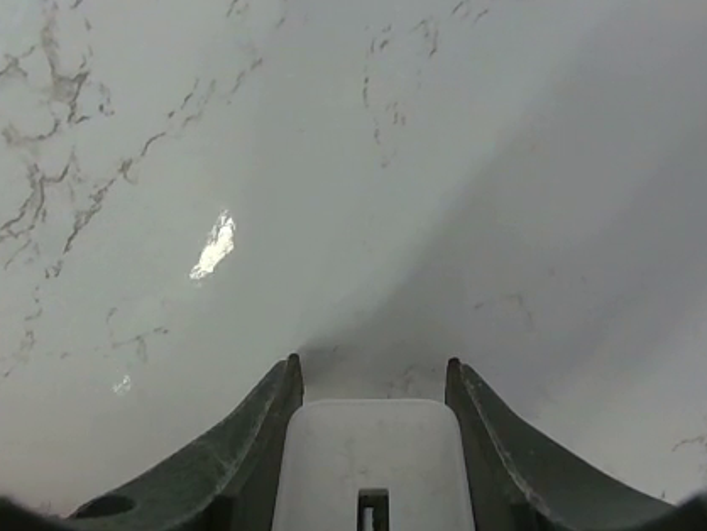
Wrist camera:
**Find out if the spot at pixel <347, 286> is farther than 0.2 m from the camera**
No.

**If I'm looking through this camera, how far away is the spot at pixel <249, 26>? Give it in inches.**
5.1 in.

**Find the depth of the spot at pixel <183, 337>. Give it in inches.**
The spot at pixel <183, 337> sits about 5.9 in away.

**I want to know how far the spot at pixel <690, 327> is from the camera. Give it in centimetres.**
About 15.2 cm.

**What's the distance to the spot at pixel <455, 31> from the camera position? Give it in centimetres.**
I'd say 13.0 cm.

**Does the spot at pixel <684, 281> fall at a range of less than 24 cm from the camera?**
Yes.

